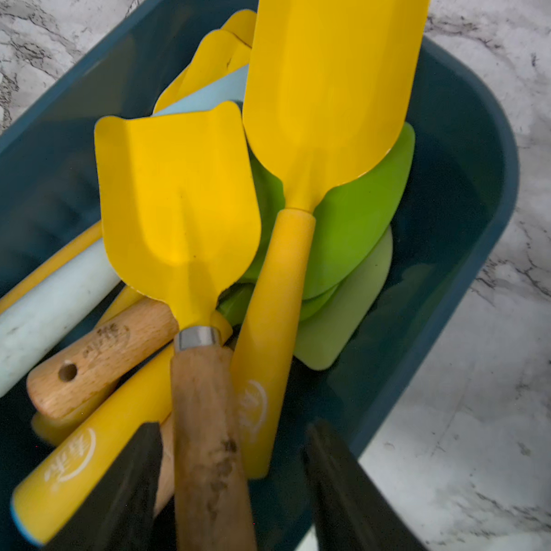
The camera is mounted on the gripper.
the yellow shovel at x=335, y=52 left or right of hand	Right.
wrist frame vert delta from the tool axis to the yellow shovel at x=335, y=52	4.1 inches up.
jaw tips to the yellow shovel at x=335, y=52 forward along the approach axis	3.5 inches.
